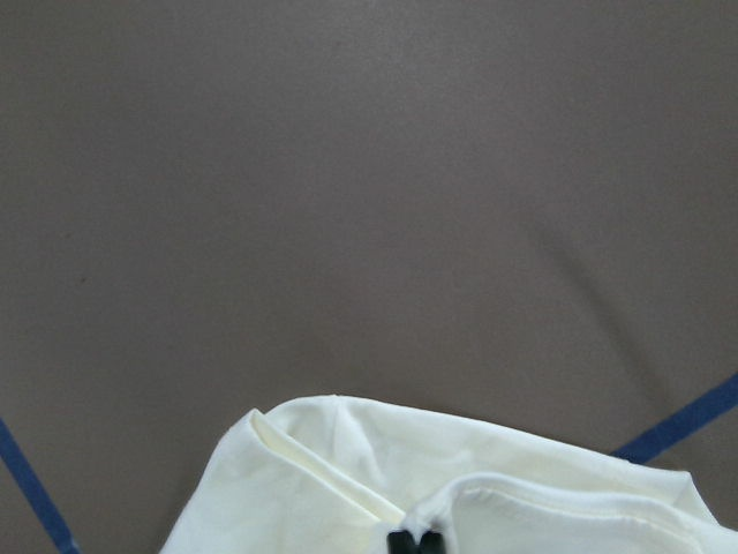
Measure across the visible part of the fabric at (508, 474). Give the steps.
Physical span ≈ 18.7 cm
Edges: (204, 474), (688, 474)
Apparent span = 688 - 204 = 484 px
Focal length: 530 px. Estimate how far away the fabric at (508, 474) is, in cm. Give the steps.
Distance = focal length × physical span / apparent span = 530 × 18.7 / 484 = 20.5 cm
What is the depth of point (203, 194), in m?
0.233
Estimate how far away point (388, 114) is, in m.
0.222
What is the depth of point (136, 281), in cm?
23.7
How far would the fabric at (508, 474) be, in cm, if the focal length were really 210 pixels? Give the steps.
Distance = focal length × physical span / apparent span = 210 × 18.7 / 484 = 8.1 cm
